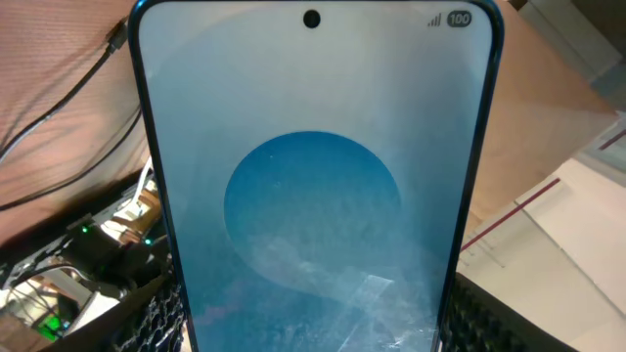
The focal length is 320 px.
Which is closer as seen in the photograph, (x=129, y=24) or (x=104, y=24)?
(x=129, y=24)

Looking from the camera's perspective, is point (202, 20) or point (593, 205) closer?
point (202, 20)

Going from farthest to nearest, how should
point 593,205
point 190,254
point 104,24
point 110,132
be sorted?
1. point 593,205
2. point 110,132
3. point 104,24
4. point 190,254

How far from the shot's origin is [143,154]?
58.2cm

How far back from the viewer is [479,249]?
311.6 centimetres

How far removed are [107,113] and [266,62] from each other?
0.393m

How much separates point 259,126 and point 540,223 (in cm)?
341.9

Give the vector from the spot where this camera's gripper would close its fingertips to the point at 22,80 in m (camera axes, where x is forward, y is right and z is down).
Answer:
(0.144, -0.221, -0.106)

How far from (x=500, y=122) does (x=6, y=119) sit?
938 millimetres

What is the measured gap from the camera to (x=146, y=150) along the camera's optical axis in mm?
575

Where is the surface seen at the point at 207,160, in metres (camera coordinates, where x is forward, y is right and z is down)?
(0.074, -0.025, -0.004)

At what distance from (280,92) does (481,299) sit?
67 millimetres

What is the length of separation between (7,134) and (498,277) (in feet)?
10.476

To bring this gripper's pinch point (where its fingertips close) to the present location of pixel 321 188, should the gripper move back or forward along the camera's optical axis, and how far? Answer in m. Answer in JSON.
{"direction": "back", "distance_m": 0.019}

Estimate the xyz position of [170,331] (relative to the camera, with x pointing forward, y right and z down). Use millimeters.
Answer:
(85, -39, 42)

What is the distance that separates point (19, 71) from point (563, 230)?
3.208m

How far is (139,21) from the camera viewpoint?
0.208ft

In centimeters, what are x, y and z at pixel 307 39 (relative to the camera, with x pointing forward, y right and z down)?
(6.4, -0.2, -2.8)

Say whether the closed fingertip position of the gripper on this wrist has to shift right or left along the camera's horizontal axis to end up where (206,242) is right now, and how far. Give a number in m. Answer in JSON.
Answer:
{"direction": "left", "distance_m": 0.027}

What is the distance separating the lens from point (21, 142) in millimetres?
286

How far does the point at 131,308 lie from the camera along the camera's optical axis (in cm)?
6.9

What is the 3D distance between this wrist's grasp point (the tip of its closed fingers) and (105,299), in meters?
0.583

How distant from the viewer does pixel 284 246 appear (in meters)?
0.082

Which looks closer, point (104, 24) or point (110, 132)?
point (104, 24)

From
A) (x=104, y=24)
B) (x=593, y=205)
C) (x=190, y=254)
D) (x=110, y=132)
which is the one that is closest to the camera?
(x=190, y=254)

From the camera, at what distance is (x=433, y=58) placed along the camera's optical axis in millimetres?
64

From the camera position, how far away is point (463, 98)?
67 millimetres
